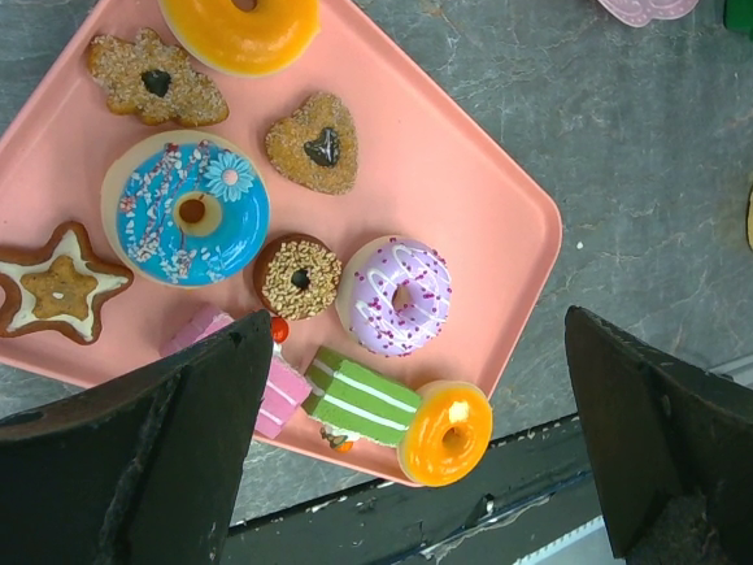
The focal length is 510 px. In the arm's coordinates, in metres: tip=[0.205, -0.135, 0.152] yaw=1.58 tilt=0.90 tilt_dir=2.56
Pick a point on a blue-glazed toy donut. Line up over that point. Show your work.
Blue-glazed toy donut: pixel (183, 198)
Going straight down, the gripper lands at: (272, 263)
Offset right in the picture ~ -0.039 m
Offset up in the picture ~ 0.033 m
Picture right, in the arm's axes = (cos(yaw), sin(yaw)) = (cos(1.58), sin(1.58)) = (-0.009, 1.000)
Picture up, in the arm's axes = (-sin(yaw), cos(yaw)) = (-1.000, -0.009)
Move = offset right * picture right + offset up * picture up = -0.039 * (-0.009, 1.000) + 0.033 * (-1.000, -0.009) = (-0.033, -0.039) m
New position = tip + move = (0.205, -0.135) + (-0.033, -0.039) = (0.172, -0.174) m
Length of the move = sqrt((-0.033)**2 + (-0.039)**2) = 0.051 m
Already lined up (within 0.02 m)? 0.051 >= 0.02, so no
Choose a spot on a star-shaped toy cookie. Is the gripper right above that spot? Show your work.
Star-shaped toy cookie: pixel (59, 285)
Going straight down, the gripper lands at: (272, 263)
Offset right in the picture ~ -0.087 m
Offset up in the picture ~ 0.000 m
Picture right, in the arm's axes = (cos(yaw), sin(yaw)) = (cos(1.58), sin(1.58)) = (-0.009, 1.000)
Picture up, in the arm's axes = (-sin(yaw), cos(yaw)) = (-1.000, -0.009)
Move = offset right * picture right + offset up * picture up = -0.087 * (-0.009, 1.000) + 0.000 * (-1.000, -0.009) = (0.001, -0.087) m
New position = tip + move = (0.205, -0.135) + (0.001, -0.087) = (0.206, -0.222) m
Length of the move = sqrt(0.001**2 + (-0.087)**2) = 0.087 m
Lined up (within 0.02 m)? 0.087 >= 0.02, so no
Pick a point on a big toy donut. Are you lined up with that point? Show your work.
Big toy donut: pixel (394, 295)
Going straight down, the gripper lands at: (272, 263)
Offset right in the picture ~ 0.074 m
Offset up in the picture ~ -0.028 m
Picture right, in the arm's axes = (cos(yaw), sin(yaw)) = (cos(1.58), sin(1.58)) = (-0.009, 1.000)
Picture up, in the arm's axes = (-sin(yaw), cos(yaw)) = (-1.000, -0.009)
Move = offset right * picture right + offset up * picture up = 0.074 * (-0.009, 1.000) + (-0.028) * (-1.000, -0.009) = (0.027, 0.074) m
New position = tip + move = (0.205, -0.135) + (0.027, 0.074) = (0.232, -0.061) m
Length of the move = sqrt(0.027**2 + 0.074**2) = 0.079 m
Lined up (within 0.02 m)? 0.079 >= 0.02, so no
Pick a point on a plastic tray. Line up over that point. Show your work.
Plastic tray: pixel (439, 185)
Going straight down, the gripper lands at: (272, 263)
Offset right in the picture ~ 0.115 m
Offset up in the picture ~ 0.036 m
Picture right, in the arm's axes = (cos(yaw), sin(yaw)) = (cos(1.58), sin(1.58)) = (-0.009, 1.000)
Picture up, in the arm's axes = (-sin(yaw), cos(yaw)) = (-1.000, -0.009)
Move = offset right * picture right + offset up * picture up = 0.115 * (-0.009, 1.000) + 0.036 * (-1.000, -0.009) = (-0.037, 0.115) m
New position = tip + move = (0.205, -0.135) + (-0.037, 0.115) = (0.168, -0.020) m
Length of the move = sqrt((-0.037)**2 + 0.115**2) = 0.121 m
Already lined up (within 0.02 m)? 0.121 >= 0.02, so no
